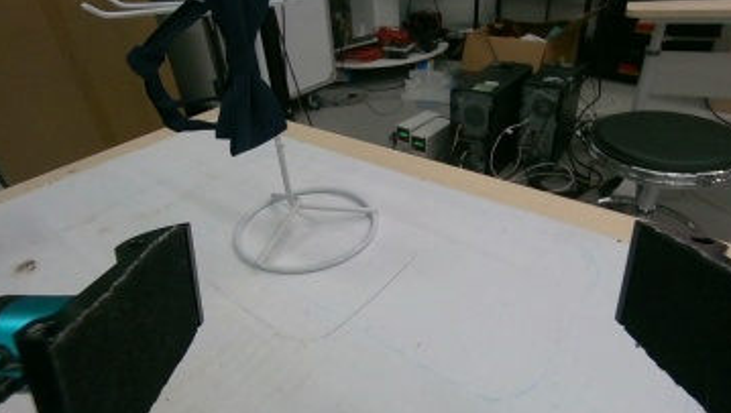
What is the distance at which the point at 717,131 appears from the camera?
0.984 metres

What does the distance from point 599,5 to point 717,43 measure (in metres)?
0.690

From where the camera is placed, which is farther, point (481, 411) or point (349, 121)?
point (349, 121)

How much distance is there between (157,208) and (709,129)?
1135mm

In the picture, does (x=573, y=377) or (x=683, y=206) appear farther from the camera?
(x=683, y=206)

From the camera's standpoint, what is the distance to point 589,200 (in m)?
1.538

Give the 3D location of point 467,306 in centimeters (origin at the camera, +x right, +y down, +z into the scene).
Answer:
(7.3, 7.2, 31.7)

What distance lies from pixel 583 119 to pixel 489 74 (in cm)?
65.1

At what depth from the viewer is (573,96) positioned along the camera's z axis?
5.538 feet

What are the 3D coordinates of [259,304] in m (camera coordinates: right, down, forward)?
(-0.083, 0.077, 0.342)

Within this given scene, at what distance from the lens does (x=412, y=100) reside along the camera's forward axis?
2577 millimetres

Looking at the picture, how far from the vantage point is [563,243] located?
365 mm

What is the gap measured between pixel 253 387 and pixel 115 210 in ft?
1.043

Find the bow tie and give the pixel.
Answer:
[245, 90]

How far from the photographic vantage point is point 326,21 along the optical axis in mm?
2635

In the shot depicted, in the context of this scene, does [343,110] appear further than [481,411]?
Yes

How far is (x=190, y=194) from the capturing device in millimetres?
505

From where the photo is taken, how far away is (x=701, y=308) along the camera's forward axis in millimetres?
72
